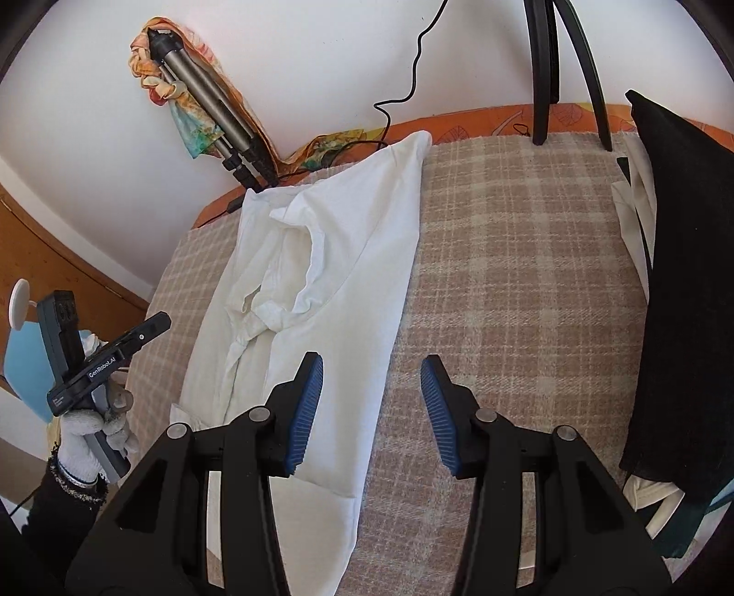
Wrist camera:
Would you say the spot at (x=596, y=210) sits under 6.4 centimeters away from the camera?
No
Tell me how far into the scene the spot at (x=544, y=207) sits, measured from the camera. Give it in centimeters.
16.4 centimeters
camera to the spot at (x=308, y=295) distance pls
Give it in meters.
0.212 meters
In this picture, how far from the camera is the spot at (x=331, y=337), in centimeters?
18.4 centimeters
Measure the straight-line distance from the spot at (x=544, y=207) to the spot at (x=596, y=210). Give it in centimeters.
4.0 centimeters
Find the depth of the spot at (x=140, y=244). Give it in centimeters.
84.3 centimeters
